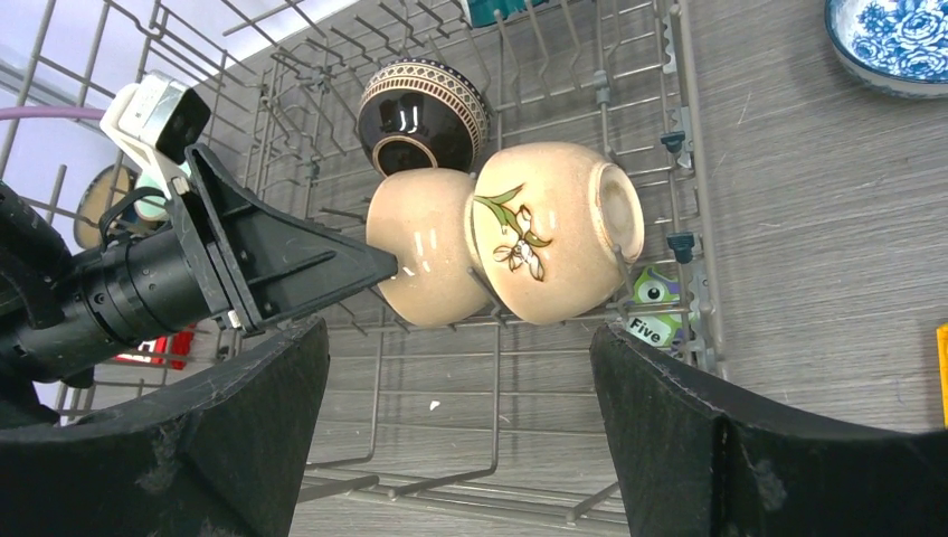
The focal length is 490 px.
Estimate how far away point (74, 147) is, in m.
0.803
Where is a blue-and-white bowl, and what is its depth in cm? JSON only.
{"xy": [887, 33], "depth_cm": 31.8}
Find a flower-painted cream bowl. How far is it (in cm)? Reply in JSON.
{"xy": [558, 209], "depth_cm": 25.5}
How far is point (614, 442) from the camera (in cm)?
12.8
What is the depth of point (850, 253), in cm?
30.5
